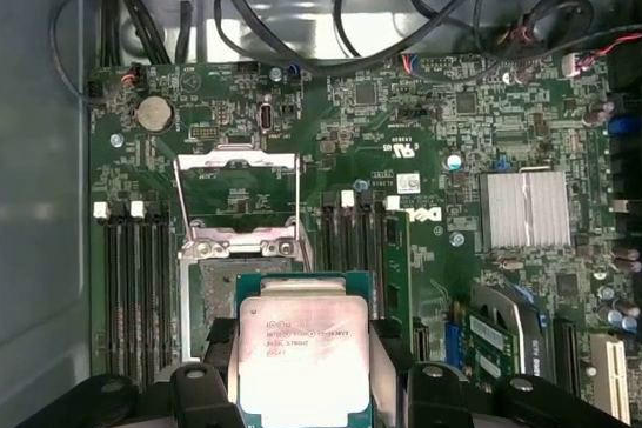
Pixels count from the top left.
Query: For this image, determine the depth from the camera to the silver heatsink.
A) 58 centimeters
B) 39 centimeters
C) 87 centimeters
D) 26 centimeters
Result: D)
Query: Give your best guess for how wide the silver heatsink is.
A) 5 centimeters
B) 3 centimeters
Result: A)
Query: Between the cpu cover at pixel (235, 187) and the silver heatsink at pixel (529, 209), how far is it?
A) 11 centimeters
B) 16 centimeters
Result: B)
